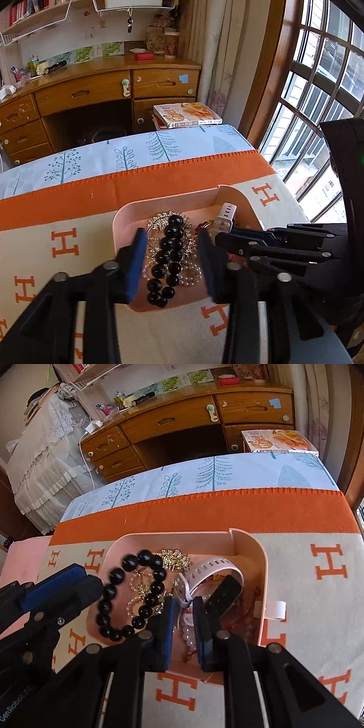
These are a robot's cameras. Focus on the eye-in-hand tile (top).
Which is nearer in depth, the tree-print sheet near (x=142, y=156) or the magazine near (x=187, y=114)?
tree-print sheet
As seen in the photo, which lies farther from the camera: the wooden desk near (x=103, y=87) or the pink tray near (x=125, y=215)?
wooden desk
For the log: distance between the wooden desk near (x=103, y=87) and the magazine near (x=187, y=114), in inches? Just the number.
16.4
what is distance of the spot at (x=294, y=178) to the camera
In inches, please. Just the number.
55.7
